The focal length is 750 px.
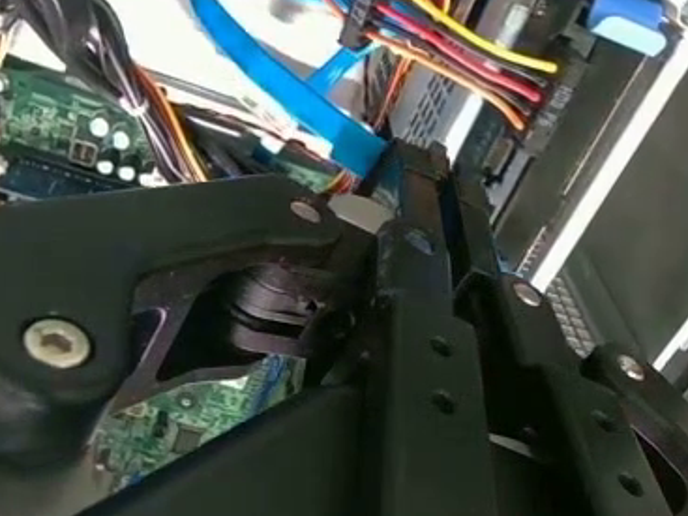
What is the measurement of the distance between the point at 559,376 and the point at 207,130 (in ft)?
0.669

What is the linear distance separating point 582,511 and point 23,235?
6.6cm

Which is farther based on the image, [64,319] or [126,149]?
[126,149]

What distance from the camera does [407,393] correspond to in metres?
0.080

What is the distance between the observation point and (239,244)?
9.9cm

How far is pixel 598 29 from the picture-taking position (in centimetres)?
15.7

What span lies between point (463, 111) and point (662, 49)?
0.161 feet

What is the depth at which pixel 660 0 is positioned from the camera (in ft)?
0.531

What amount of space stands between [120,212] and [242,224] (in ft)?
0.055

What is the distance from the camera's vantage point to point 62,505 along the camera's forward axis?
6.8 cm

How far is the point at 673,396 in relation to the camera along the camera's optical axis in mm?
114

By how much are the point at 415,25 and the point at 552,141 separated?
45 millimetres

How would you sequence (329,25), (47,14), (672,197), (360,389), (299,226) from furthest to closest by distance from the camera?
(329,25)
(672,197)
(47,14)
(299,226)
(360,389)

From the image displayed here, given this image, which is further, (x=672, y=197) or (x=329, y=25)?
(x=329, y=25)

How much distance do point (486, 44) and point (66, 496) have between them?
131 millimetres

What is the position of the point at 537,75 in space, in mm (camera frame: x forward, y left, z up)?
(165, -43, 41)

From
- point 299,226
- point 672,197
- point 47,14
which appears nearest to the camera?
point 299,226

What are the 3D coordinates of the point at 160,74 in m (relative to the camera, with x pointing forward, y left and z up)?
(0.325, 0.080, 0.080)

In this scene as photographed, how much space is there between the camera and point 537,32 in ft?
0.570

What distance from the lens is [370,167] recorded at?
6.12 inches

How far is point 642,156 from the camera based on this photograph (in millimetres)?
277

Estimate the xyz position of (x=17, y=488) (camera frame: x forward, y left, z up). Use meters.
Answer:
(0.067, 0.029, -0.020)

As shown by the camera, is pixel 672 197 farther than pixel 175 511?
Yes
